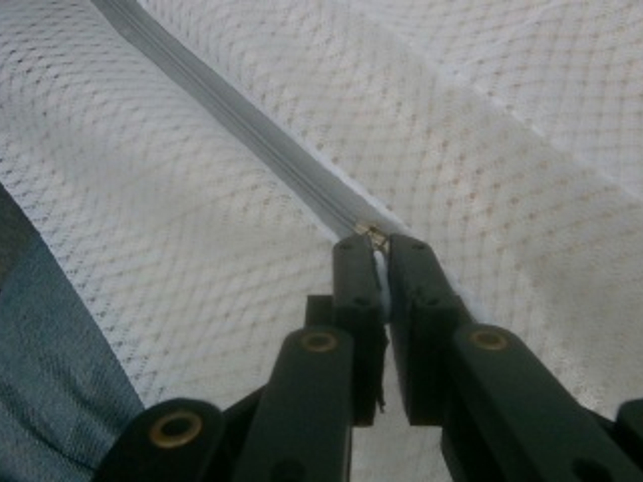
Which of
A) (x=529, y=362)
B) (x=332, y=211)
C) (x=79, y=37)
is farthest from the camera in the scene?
(x=79, y=37)

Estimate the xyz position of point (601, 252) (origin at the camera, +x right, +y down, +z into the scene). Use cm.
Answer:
(7.4, 0.3, 11.2)

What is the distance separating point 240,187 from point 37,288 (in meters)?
0.152

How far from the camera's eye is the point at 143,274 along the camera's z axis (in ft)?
0.518

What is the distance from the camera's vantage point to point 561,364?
115 millimetres

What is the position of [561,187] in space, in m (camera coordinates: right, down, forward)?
(0.068, -0.015, 0.120)

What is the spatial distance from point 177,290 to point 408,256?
0.092m

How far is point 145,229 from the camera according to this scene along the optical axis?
0.536 feet

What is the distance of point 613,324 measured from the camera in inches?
4.32

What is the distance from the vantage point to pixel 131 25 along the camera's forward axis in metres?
0.191

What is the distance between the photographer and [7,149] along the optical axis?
0.177 meters

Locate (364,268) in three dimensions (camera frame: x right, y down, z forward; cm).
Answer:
(0.9, 0.6, 9.2)

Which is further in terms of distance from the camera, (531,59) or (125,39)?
(125,39)

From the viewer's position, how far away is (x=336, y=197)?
149mm

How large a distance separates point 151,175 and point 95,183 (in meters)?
0.024

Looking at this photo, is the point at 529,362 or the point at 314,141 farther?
the point at 314,141

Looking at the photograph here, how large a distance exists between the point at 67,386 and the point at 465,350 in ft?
0.735

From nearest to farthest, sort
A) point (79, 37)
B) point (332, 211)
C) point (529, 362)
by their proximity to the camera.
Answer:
point (529, 362)
point (332, 211)
point (79, 37)

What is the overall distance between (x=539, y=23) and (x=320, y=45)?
78 mm

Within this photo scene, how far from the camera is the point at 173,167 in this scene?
163 mm

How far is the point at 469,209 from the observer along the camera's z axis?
133 millimetres

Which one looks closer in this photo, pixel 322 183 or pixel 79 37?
pixel 322 183

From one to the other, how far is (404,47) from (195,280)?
0.361 feet
